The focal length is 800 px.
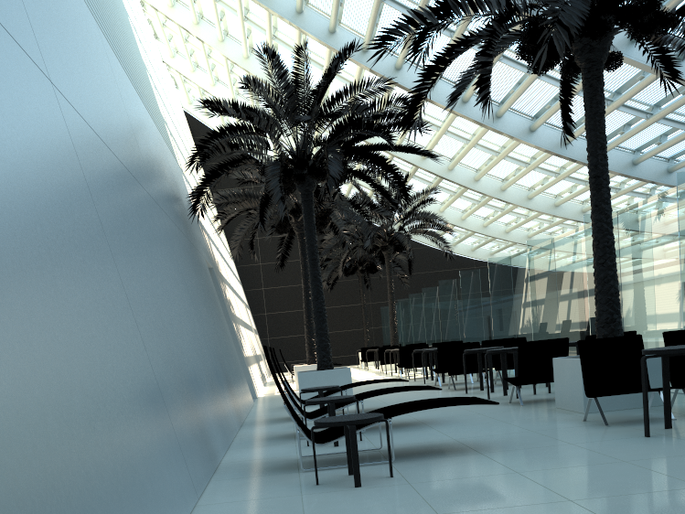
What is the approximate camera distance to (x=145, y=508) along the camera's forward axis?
4166mm

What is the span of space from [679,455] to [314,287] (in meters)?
10.1

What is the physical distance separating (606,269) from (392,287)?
62.4 ft

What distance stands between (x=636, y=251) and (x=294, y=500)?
8025 mm

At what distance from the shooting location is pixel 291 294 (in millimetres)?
40158

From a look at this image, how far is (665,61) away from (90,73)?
7.72 meters

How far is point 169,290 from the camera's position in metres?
8.93

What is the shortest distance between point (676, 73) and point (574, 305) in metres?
4.08

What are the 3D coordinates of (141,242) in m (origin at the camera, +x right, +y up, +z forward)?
(-1.98, 0.14, 7.99)

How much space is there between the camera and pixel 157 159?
13.8m

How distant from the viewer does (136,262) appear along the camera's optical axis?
7.21 meters

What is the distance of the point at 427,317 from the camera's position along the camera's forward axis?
87.0 feet

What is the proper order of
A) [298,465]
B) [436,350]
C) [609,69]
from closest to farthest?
[298,465]
[609,69]
[436,350]

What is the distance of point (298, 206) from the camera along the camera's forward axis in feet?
70.1

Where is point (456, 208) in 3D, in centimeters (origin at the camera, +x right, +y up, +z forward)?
(471, 188, 3460)

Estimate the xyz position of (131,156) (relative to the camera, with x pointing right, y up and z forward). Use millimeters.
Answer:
(-2509, 1160, 9862)

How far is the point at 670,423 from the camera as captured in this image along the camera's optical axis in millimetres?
7491

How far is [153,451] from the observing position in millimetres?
4918

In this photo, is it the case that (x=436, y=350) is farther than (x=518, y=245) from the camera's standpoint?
No

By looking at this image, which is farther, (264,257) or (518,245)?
(264,257)

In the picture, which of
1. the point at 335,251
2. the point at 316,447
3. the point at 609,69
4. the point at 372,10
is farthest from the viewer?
the point at 335,251

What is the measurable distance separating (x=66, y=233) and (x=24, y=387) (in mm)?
1925

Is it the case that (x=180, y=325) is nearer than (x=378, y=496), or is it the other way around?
(x=378, y=496)
